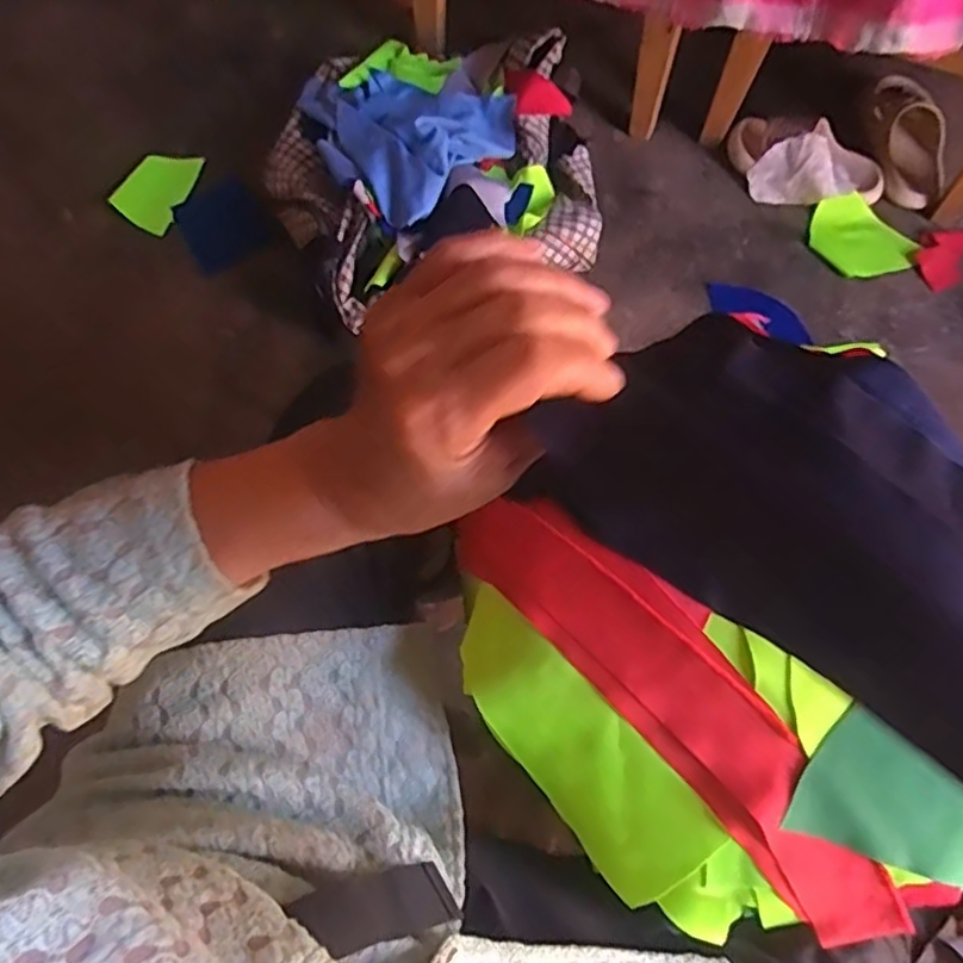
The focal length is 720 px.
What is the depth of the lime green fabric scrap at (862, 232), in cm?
106.0
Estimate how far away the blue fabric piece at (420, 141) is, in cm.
102.3
